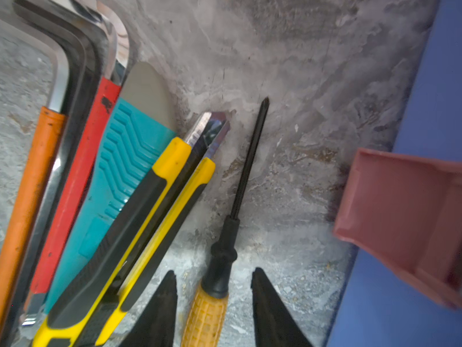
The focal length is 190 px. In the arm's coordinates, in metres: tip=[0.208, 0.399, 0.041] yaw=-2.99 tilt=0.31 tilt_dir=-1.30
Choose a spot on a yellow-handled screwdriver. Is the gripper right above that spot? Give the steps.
Yellow-handled screwdriver: pixel (205, 315)
Going straight down, the gripper lands at: (209, 257)
Gap right in the picture ≈ -0.002 m
Gap up in the picture ≈ -0.029 m
Picture right, in the arm's axes = (cos(yaw), sin(yaw)) = (cos(-2.99), sin(-2.99)) = (-0.989, -0.151)
Picture up, in the arm's axes = (-sin(yaw), cos(yaw)) = (0.151, -0.989)
Move = gap right × picture right + gap up × picture up = -0.002 × (-0.989, -0.151) + (-0.029) × (0.151, -0.989) = (-0.002, 0.029) m
Goal = tip + move = (0.208, 0.399) + (-0.002, 0.029) = (0.206, 0.428) m
Distance to move = √((-0.002)² + 0.029²) = 0.029 m
Lined up (within 0.02 m)? 0.029 ≥ 0.02, so no
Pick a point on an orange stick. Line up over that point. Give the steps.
Orange stick: pixel (22, 210)
Going straight down, the gripper lands at: (209, 257)
Gap right in the picture ≈ -0.105 m
Gap up in the picture ≈ 0.026 m
Picture right, in the arm's axes = (cos(yaw), sin(yaw)) = (cos(-2.99), sin(-2.99)) = (-0.989, -0.151)
Picture up, in the arm's axes = (-sin(yaw), cos(yaw)) = (0.151, -0.989)
Move = gap right × picture right + gap up × picture up = -0.105 × (-0.989, -0.151) + 0.026 × (0.151, -0.989) = (0.108, -0.010) m
Goal = tip + move = (0.208, 0.399) + (0.108, -0.010) = (0.316, 0.389) m
Distance to move = √(0.108² + (-0.010)²) = 0.108 m
Already lined up (within 0.02 m)? 0.108 ≥ 0.02, so no
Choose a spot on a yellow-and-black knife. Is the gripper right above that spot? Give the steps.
Yellow-and-black knife: pixel (139, 216)
Going straight down, the gripper lands at: (209, 257)
Gap right in the picture ≈ -0.031 m
Gap up in the picture ≈ 0.032 m
Picture right, in the arm's axes = (cos(yaw), sin(yaw)) = (cos(-2.99), sin(-2.99)) = (-0.989, -0.151)
Picture up, in the arm's axes = (-sin(yaw), cos(yaw)) = (0.151, -0.989)
Move = gap right × picture right + gap up × picture up = -0.031 × (-0.989, -0.151) + 0.032 × (0.151, -0.989) = (0.035, -0.027) m
Goal = tip + move = (0.208, 0.399) + (0.035, -0.027) = (0.243, 0.372) m
Distance to move = √(0.035² + (-0.027)²) = 0.044 m
Lined up (within 0.02 m)? 0.044 ≥ 0.02, so no
